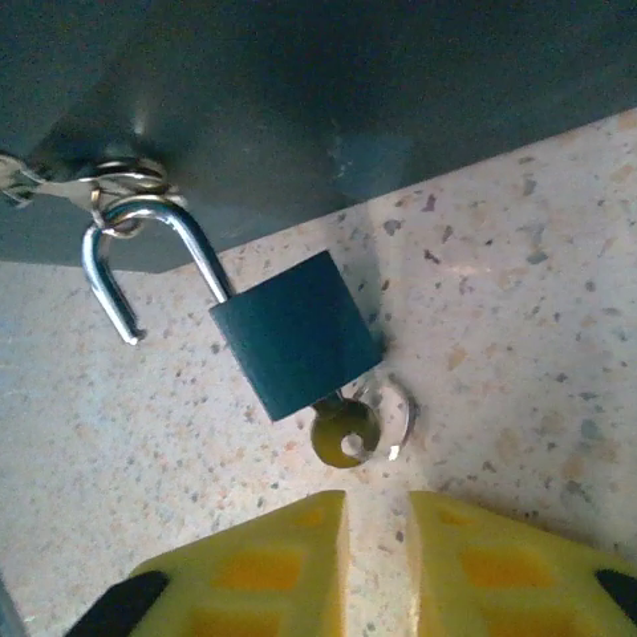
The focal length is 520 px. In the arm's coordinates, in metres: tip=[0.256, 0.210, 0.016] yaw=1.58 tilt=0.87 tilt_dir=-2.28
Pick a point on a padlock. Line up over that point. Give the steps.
Padlock: at (299, 339)
Spot straight below the gripper: (411, 505)
Offset right in the picture: about -0.011 m
Offset up in the picture: about 0.032 m
Picture right, in the arm's axes = (cos(yaw), sin(yaw)) = (cos(1.58), sin(1.58)) = (-0.009, 1.000)
Picture up, in the arm's axes = (-sin(yaw), cos(yaw)) = (-1.000, -0.009)
Move = offset right * picture right + offset up * picture up = -0.011 * (-0.009, 1.000) + 0.032 * (-1.000, -0.009) = (-0.032, -0.011) m
Target = tip + move = (0.256, 0.210) + (-0.032, -0.011) = (0.224, 0.199) m
Distance to move = sqrt((-0.032)^2 + (-0.011)^2) = 0.034 m
Lined up to begin with (within 0.02 m)? 0.034 >= 0.02, so no
